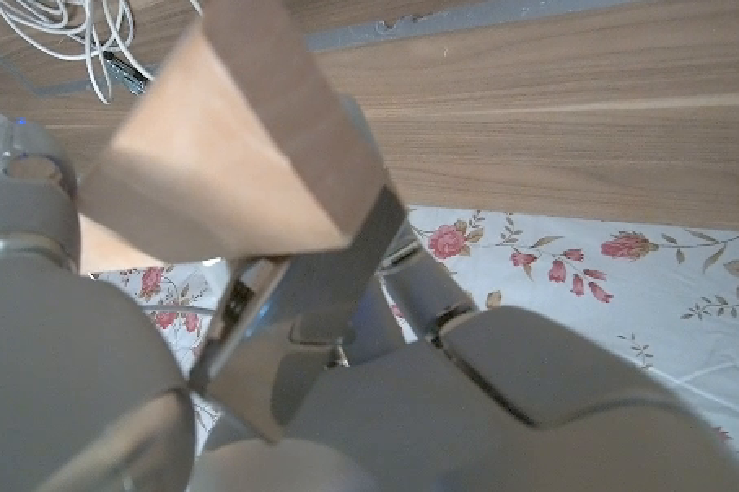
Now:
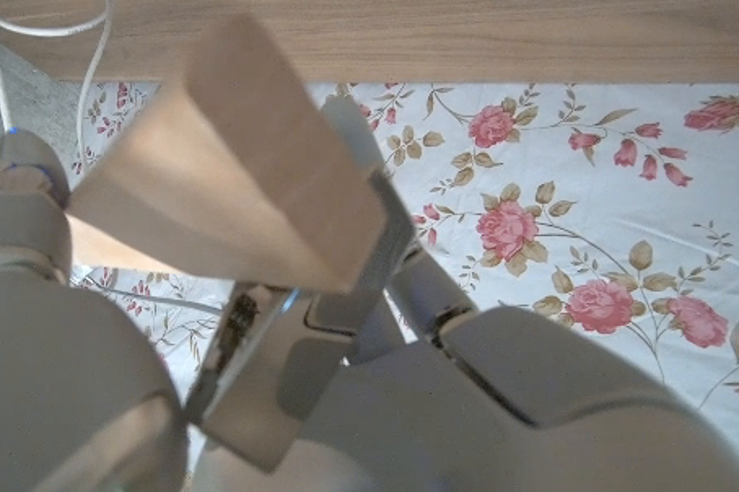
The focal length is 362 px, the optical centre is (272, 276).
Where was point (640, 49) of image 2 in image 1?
[556, 191]
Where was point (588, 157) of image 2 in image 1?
[527, 272]
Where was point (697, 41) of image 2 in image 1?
[596, 189]
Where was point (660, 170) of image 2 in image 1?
[586, 287]
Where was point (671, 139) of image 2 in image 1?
[592, 263]
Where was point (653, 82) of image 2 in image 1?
[573, 217]
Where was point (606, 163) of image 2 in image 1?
[542, 279]
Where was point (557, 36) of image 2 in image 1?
[490, 177]
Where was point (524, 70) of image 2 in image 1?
[470, 200]
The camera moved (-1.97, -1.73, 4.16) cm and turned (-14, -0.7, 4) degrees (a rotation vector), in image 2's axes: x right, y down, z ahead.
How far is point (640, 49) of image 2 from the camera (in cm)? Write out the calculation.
In image 1: (556, 191)
Lens distortion: small, but non-square pixels can throw off triangulation
Depth ≈ 33.9 cm
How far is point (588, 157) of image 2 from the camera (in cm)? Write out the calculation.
In image 1: (527, 272)
Lens distortion: small, but non-square pixels can throw off triangulation
Depth ≈ 38.2 cm
